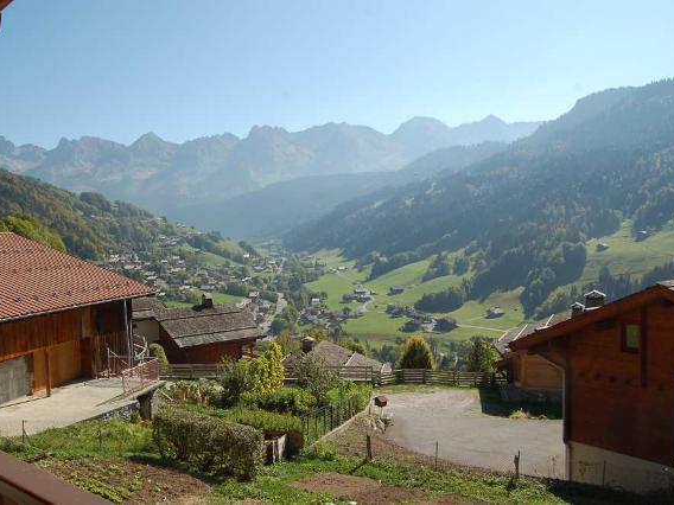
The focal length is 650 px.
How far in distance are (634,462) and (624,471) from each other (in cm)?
45

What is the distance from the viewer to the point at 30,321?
22.7 meters

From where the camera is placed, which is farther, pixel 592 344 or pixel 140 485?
pixel 592 344

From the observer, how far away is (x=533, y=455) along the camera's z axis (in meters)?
23.3

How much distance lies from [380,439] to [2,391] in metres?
13.7

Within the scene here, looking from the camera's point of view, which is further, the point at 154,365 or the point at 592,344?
the point at 154,365

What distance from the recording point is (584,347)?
2016 cm

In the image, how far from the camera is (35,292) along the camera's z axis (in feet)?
76.7

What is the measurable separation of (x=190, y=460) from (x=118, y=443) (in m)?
2.65

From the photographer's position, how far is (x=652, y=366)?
60.5 feet

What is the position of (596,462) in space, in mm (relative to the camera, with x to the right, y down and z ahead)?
(7883, 6404, 19783)

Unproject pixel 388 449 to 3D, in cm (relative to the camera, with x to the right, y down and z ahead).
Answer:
(182, 698, 2301)

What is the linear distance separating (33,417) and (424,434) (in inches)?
584

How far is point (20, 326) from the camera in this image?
72.9 feet

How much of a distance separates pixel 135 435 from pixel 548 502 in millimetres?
11917

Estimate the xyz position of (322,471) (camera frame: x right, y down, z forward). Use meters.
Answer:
(-0.44, 6.43, 19.11)

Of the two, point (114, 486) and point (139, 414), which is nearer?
point (114, 486)

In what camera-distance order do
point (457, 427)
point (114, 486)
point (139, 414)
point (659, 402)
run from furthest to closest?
point (457, 427), point (139, 414), point (659, 402), point (114, 486)

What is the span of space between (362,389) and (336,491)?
652 inches

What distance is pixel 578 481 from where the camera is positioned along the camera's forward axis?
19425mm

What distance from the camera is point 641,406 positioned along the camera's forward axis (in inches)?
735

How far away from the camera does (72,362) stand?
25331 mm

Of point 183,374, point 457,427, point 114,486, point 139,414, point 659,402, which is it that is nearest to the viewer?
point 114,486
